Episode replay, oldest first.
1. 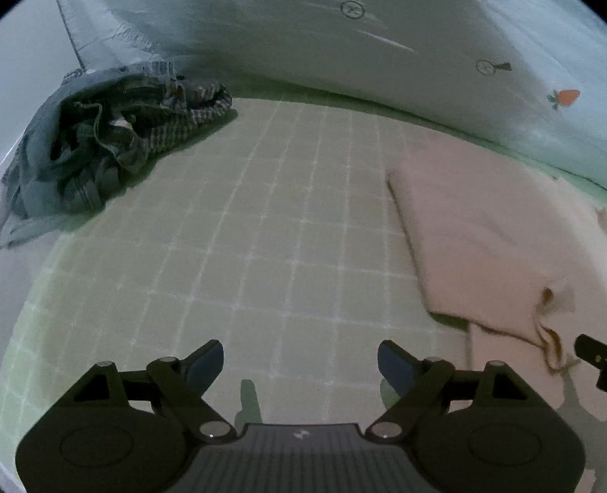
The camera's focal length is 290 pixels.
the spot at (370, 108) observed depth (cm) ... 43.8
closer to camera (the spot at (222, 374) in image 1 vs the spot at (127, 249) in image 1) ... spot at (222, 374) in image 1
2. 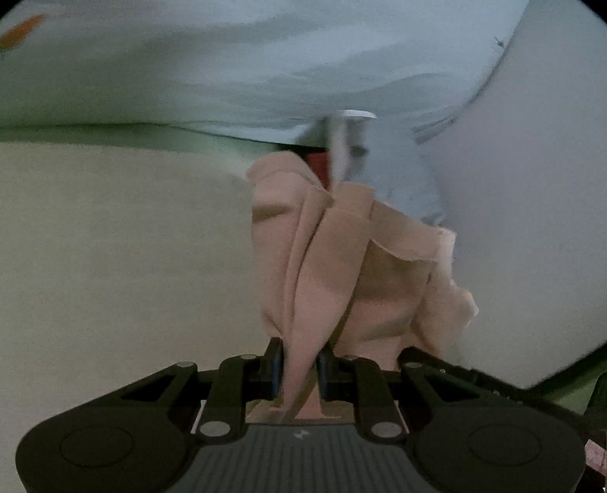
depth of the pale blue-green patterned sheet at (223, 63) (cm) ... 29.7
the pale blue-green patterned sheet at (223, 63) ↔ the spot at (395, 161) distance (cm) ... 32.2
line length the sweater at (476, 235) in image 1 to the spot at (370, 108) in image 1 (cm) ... 28.8
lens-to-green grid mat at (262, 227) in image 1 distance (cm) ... 26.6
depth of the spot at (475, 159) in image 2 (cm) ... 50.4
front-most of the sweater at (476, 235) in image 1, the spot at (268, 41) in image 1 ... sweater at (476, 235) in image 1
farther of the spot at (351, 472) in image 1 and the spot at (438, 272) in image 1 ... spot at (438, 272) in image 1
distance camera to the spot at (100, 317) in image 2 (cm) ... 19.2
